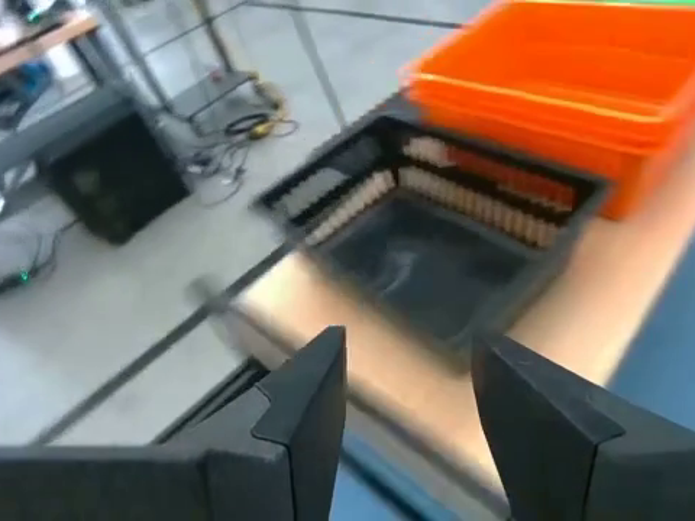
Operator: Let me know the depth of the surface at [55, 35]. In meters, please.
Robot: Approximately 2.126 m
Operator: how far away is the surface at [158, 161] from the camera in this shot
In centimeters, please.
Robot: Approximately 234.5 cm
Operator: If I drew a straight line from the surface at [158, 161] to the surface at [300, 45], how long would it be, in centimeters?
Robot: Approximately 181.2 cm
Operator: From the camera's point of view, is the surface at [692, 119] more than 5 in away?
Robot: Yes
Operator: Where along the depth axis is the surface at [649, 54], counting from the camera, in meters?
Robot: Approximately 0.276 m
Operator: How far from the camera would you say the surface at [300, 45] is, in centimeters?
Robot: Approximately 361.4 cm
